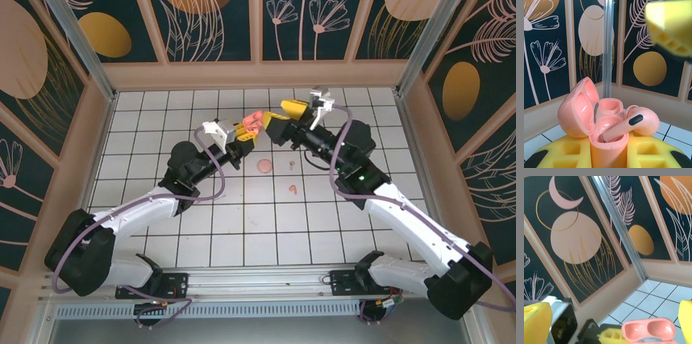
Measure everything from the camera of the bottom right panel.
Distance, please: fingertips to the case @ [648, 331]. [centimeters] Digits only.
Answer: 9.4
